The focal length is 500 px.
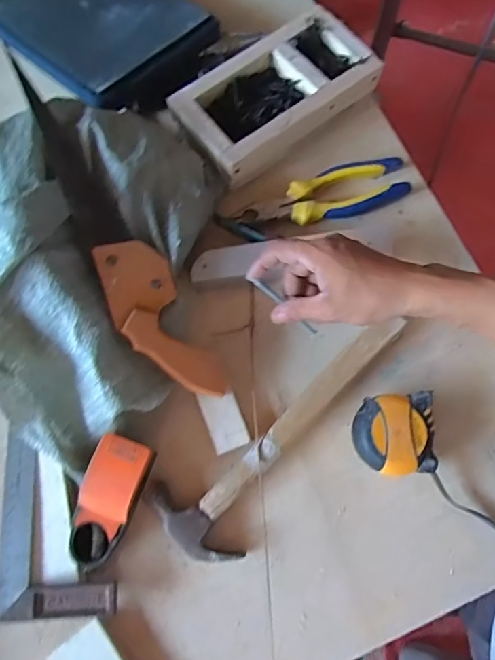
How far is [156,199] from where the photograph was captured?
0.479 m

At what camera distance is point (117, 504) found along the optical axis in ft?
1.458

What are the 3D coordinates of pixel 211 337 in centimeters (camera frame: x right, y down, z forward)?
(-3.8, 0.8, 52.0)

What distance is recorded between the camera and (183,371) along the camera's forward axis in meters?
0.462

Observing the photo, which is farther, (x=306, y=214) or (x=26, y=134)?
(x=306, y=214)

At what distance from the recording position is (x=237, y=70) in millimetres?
555

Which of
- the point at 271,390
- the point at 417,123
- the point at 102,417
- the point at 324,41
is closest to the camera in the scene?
the point at 102,417

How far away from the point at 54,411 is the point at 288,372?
0.228 m

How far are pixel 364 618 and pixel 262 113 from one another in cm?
51.4

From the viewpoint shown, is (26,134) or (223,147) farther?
(223,147)

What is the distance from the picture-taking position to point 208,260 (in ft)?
1.654

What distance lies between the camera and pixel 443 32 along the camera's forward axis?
5.179ft

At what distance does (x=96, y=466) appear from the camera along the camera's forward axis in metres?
0.444

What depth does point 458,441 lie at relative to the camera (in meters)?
0.483

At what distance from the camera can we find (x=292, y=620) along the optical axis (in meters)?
0.443

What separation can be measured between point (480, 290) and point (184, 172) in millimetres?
303

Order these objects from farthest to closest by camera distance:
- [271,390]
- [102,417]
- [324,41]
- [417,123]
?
[417,123] → [324,41] → [271,390] → [102,417]

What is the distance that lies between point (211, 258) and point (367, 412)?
0.701ft

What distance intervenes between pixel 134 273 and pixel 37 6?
1.176 ft

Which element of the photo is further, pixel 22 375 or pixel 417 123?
pixel 417 123

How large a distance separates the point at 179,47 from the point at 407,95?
1.047 metres

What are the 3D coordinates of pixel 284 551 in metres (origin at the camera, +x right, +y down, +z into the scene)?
(0.034, 0.204, 0.460)

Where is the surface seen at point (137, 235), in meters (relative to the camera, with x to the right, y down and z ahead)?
(-0.104, -0.089, 0.470)
